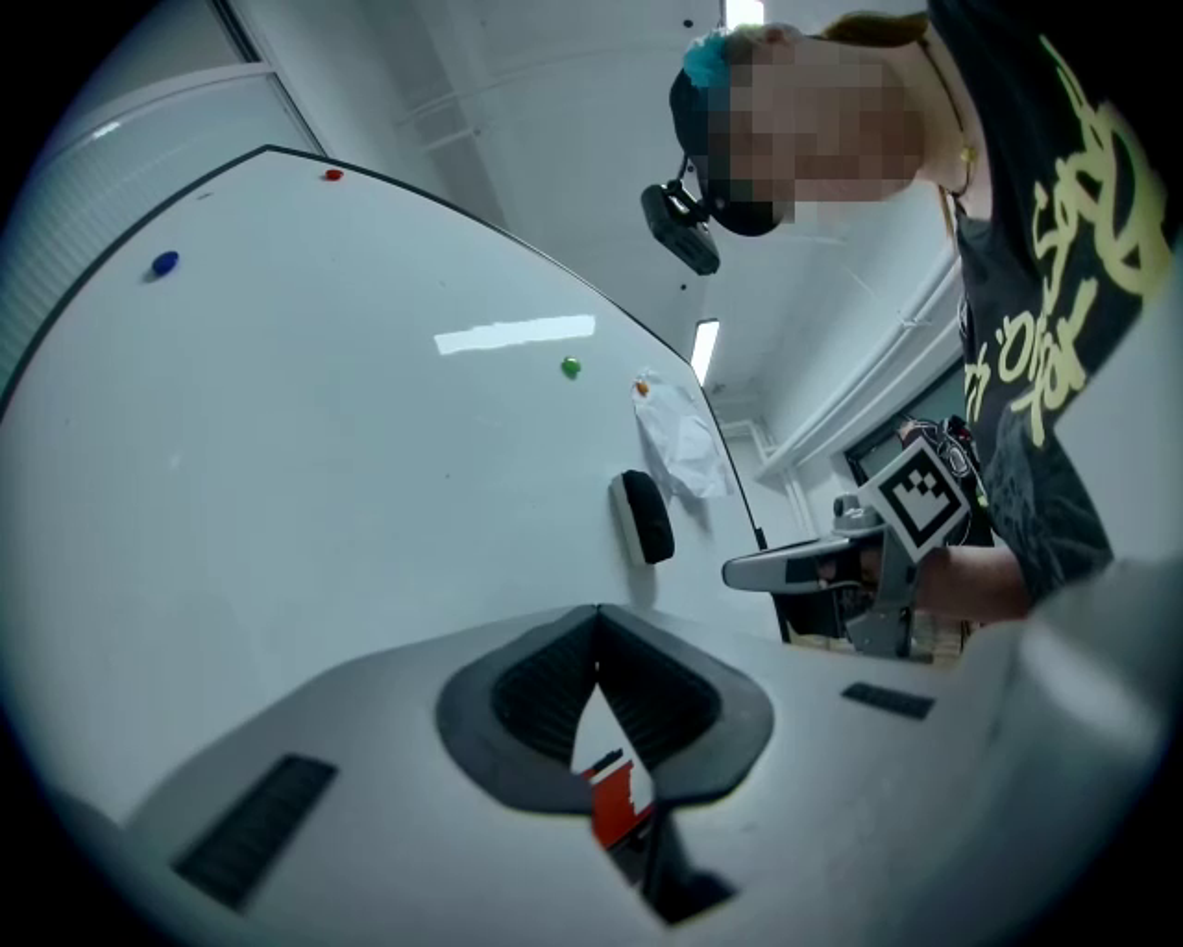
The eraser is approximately 5.8 centimeters in width.
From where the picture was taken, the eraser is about 30.3 centimeters away.
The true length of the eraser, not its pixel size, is 11.0 centimeters.
